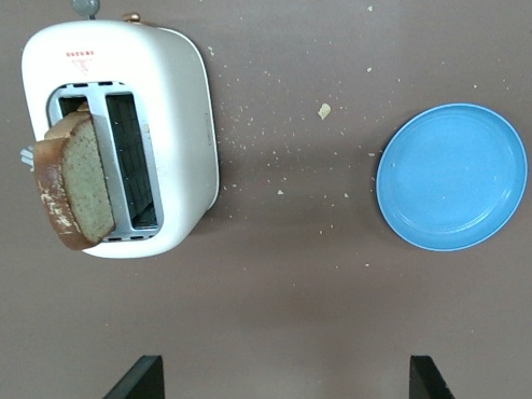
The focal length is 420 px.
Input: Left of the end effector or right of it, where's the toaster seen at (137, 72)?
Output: Left
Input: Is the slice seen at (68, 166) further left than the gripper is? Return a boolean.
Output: True
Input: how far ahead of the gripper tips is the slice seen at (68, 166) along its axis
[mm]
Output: 171 millimetres
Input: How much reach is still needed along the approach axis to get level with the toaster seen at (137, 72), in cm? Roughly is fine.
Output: 21 centimetres
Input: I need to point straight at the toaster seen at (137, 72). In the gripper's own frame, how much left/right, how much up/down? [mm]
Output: 145 millimetres to the left / 161 millimetres up
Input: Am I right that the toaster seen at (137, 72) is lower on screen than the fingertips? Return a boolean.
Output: False
